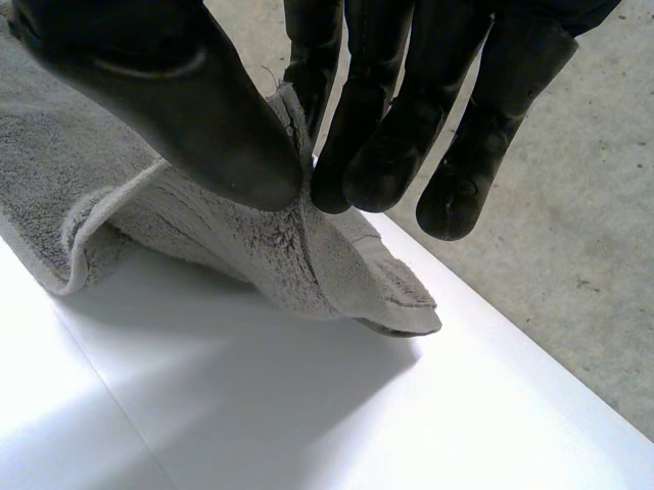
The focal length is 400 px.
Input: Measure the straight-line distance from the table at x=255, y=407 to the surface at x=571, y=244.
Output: About 51.4 centimeters.
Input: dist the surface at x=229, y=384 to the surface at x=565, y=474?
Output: About 29.7 centimeters.
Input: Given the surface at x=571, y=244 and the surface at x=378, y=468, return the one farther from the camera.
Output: The surface at x=571, y=244.
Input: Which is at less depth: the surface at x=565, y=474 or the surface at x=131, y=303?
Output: The surface at x=131, y=303.
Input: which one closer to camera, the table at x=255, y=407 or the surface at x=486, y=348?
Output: The table at x=255, y=407.
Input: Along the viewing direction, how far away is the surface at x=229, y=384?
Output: About 20.8 centimeters.
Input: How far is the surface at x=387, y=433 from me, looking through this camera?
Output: About 24.8 centimeters.
